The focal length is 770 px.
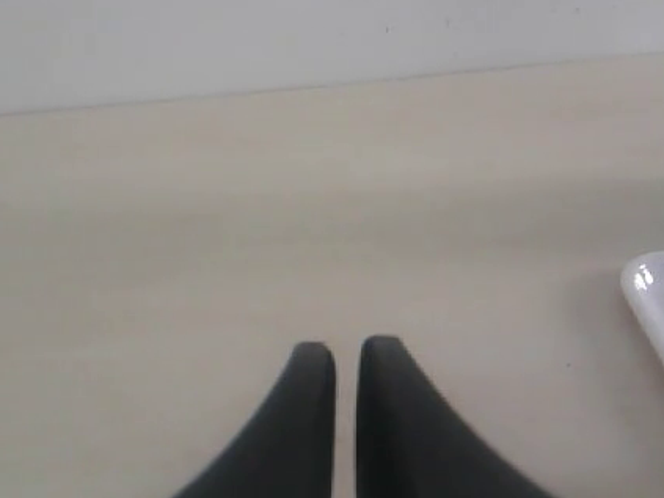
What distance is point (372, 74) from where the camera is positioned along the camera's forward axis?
0.647m

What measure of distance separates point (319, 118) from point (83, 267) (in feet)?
0.751

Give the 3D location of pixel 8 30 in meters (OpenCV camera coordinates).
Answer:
(-0.248, -0.168, 0.598)

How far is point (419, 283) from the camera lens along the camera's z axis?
0.416 meters

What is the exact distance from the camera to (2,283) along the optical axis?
446 millimetres

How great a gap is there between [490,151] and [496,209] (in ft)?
0.250

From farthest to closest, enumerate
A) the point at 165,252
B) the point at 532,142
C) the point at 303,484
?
the point at 532,142 > the point at 165,252 > the point at 303,484

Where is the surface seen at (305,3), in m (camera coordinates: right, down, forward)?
(-0.021, -0.193, 0.605)

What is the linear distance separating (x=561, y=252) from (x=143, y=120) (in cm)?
35.3

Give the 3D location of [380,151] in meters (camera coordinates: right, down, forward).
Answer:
(0.035, -0.069, 0.545)

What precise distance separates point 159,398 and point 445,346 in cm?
13.6

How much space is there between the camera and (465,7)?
619 mm

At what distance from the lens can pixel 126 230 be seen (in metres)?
0.482

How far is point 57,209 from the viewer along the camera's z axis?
1.675 feet

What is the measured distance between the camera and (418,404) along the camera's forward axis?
0.095m

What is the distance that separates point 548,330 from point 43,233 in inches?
12.22

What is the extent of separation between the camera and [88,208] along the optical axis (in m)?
0.510

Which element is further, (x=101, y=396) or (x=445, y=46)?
(x=445, y=46)

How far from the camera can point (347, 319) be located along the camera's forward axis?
39.6 centimetres

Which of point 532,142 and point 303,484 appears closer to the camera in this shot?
point 303,484

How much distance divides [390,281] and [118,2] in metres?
0.333

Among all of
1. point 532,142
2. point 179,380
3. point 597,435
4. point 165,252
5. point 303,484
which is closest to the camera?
point 303,484

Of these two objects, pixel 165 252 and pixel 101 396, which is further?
pixel 165 252
